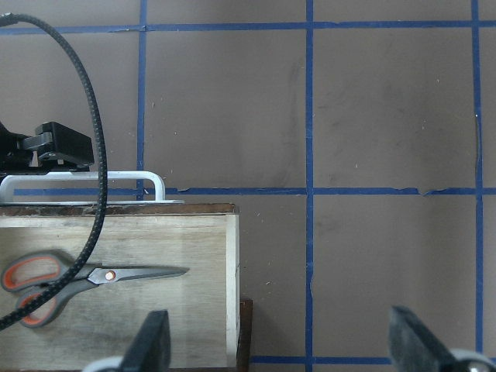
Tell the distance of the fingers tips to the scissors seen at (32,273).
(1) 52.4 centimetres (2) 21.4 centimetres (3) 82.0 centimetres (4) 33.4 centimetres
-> 4
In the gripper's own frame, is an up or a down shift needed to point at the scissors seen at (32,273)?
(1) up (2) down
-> 2
